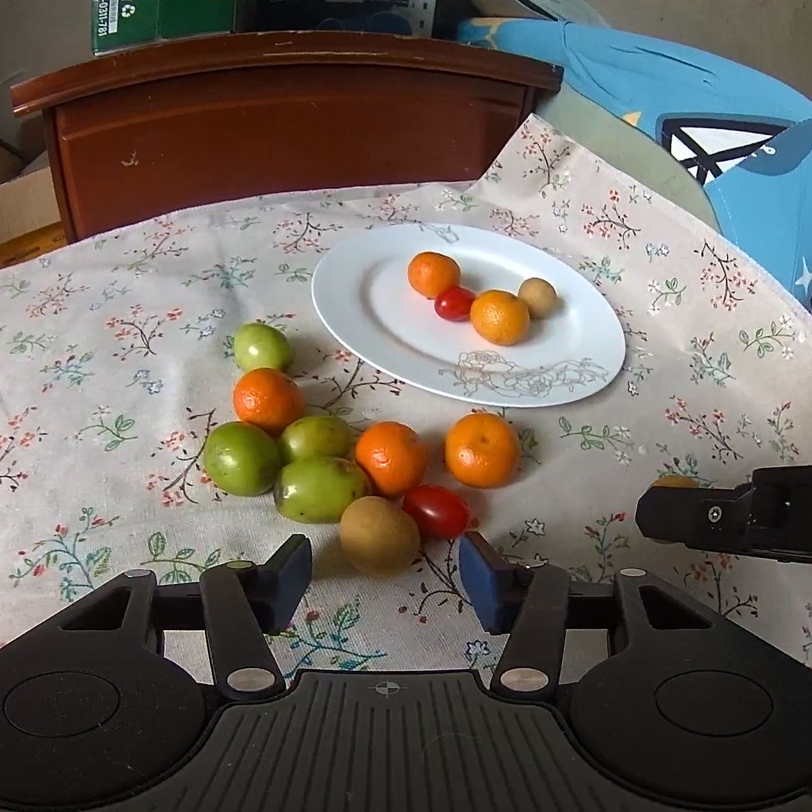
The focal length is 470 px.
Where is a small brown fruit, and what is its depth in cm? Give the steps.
Location: (538, 297)
Edges: (526, 278), (550, 314)
Span in the image = √((550 - 526)² + (314 - 278)²) = 43 px
True span ≈ 2.8 cm
Depth = focal length · true span / span in the image = 470 · 2.8 / 43 = 30.6 cm
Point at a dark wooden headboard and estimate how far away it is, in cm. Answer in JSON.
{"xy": [288, 125], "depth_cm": 32.7}
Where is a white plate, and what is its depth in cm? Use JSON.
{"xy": [544, 381], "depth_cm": 23.9}
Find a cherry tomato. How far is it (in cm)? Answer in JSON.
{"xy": [436, 511], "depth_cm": 17.6}
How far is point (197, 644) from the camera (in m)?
0.14
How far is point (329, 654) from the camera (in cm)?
14.8
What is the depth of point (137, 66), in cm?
22.6
